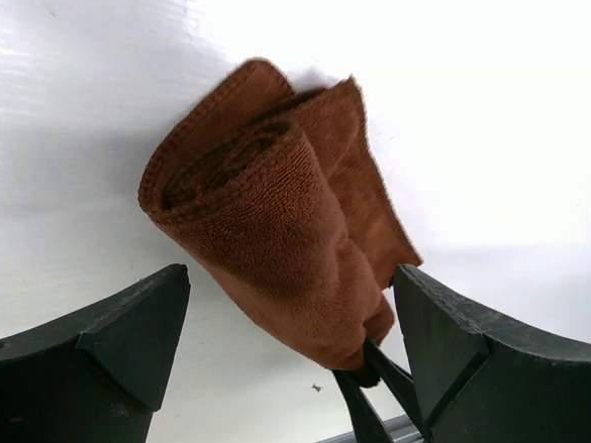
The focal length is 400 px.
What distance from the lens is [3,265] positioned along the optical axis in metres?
0.170

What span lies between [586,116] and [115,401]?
37.1cm

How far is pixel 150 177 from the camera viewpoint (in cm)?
17.6

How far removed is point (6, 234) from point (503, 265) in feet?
1.188

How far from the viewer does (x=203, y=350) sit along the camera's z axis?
239mm

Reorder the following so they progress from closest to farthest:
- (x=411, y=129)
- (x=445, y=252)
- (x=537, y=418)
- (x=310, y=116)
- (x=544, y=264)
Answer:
(x=537, y=418)
(x=310, y=116)
(x=411, y=129)
(x=445, y=252)
(x=544, y=264)

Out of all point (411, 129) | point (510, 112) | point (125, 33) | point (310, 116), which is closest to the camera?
point (125, 33)

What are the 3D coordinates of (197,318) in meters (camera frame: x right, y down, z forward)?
(-0.056, 0.056, 0.227)

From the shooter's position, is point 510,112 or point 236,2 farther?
point 510,112

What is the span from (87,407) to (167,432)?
0.667 ft

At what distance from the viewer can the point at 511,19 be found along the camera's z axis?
23.1 centimetres

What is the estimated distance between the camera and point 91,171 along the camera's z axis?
0.553 feet

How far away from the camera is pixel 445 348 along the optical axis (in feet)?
0.318

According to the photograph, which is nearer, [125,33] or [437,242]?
[125,33]

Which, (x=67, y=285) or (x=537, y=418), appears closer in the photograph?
(x=537, y=418)

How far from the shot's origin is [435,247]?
0.969ft

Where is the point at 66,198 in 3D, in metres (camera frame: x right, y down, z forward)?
(-0.097, -0.010, 0.169)

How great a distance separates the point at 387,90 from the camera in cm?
21.5

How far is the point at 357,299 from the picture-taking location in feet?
0.636

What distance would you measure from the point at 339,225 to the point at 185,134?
0.079 m

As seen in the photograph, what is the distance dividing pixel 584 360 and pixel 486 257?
12.02 inches

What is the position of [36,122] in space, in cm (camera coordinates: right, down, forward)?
(-9.9, -3.8, 15.3)

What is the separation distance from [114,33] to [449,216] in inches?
9.26
